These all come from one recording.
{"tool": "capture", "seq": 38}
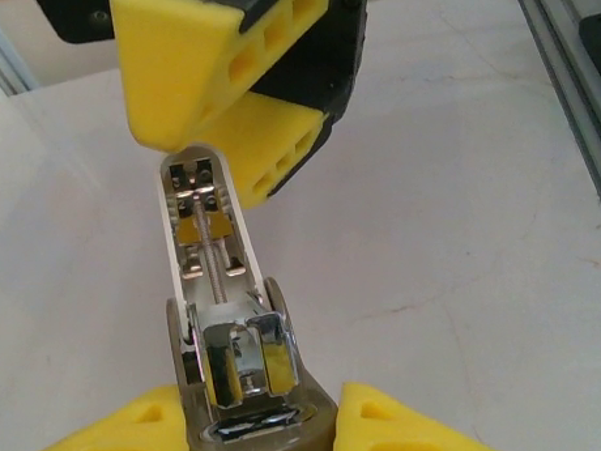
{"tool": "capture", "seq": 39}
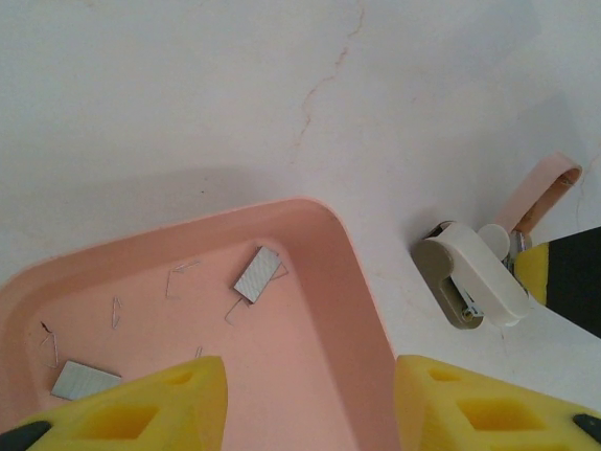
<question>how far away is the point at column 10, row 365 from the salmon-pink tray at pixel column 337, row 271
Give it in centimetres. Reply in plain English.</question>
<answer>distance from the salmon-pink tray at pixel column 337, row 271 to the point at column 10, row 365 is roughly 12.8 centimeters</answer>
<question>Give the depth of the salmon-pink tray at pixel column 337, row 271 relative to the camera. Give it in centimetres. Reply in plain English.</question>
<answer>Measured from the camera, the salmon-pink tray at pixel column 337, row 271 is 18.4 centimeters away.</answer>
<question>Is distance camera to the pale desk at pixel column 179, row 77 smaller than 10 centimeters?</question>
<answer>No</answer>
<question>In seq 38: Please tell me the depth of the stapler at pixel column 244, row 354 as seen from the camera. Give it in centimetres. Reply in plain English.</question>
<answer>By my estimate, the stapler at pixel column 244, row 354 is 8.9 centimeters from the camera.</answer>
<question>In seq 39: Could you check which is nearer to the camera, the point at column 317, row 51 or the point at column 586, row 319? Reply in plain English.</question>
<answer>Depth-wise, of the point at column 317, row 51 and the point at column 586, row 319, the nearer is the point at column 586, row 319.</answer>
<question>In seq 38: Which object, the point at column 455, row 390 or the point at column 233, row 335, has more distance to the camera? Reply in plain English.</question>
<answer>For the point at column 455, row 390 versus the point at column 233, row 335, the deeper object is the point at column 455, row 390.</answer>
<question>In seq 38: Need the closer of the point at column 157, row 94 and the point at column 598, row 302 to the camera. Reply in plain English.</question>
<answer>Of the point at column 157, row 94 and the point at column 598, row 302, nearest the camera position is the point at column 157, row 94.</answer>
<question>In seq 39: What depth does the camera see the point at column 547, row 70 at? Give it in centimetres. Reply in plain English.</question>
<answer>The point at column 547, row 70 appears at a camera distance of 40.0 centimeters.</answer>
